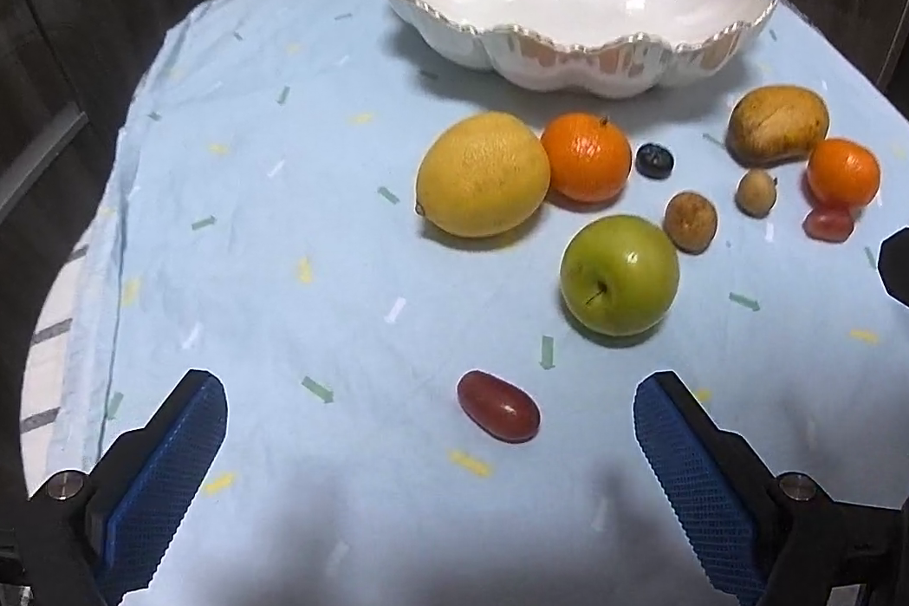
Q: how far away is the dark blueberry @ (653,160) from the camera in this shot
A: 26.6 cm
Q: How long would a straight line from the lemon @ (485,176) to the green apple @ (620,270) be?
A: 6.9 cm
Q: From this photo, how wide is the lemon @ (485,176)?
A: 5.3 cm
